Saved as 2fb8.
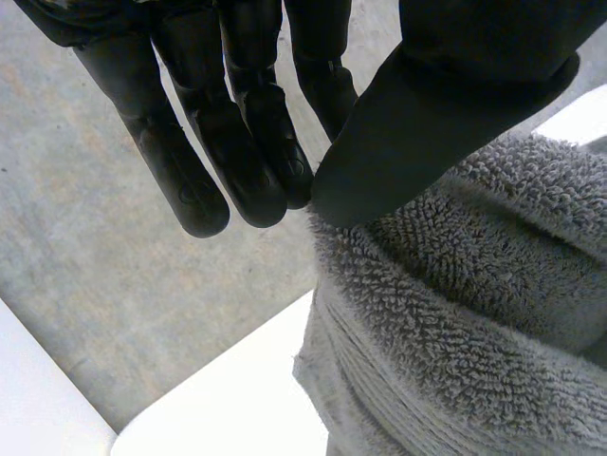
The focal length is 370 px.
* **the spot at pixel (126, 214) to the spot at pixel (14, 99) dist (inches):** 9.8
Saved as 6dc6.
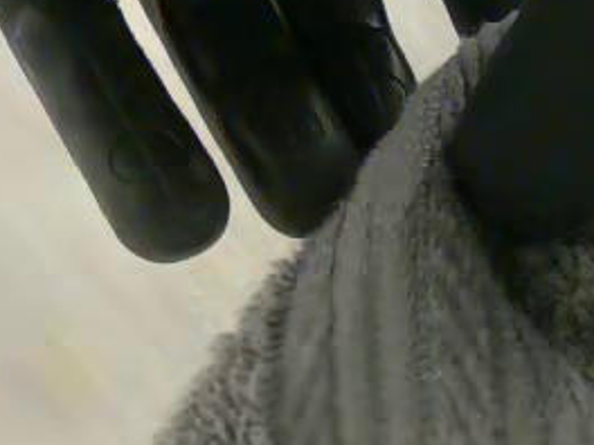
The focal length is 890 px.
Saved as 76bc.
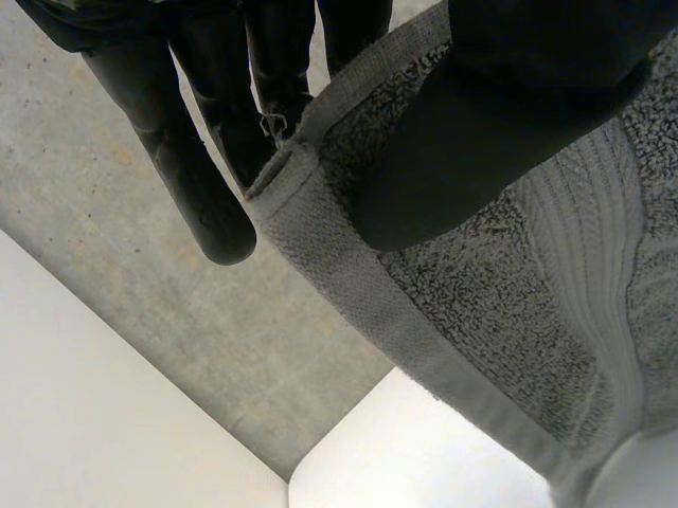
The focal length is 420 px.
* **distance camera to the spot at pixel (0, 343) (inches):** 19.9
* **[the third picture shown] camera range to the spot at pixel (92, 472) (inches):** 18.2
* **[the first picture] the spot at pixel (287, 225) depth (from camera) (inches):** 28.1
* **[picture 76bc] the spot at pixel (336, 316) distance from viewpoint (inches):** 29.7
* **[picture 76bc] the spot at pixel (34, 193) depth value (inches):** 26.1
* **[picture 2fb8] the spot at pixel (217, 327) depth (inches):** 27.4
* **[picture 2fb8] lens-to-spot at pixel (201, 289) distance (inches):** 27.0
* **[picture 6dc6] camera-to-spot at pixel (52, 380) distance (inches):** 22.7
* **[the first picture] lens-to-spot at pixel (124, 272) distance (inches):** 25.8
